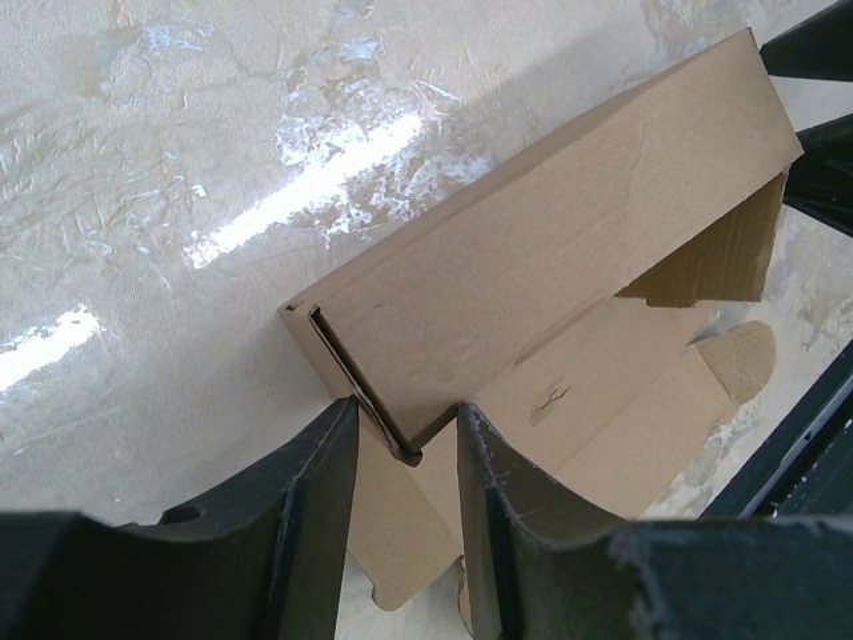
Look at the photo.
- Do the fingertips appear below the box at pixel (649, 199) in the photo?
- yes
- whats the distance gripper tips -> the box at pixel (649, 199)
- 3.9 inches
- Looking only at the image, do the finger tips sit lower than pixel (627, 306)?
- yes
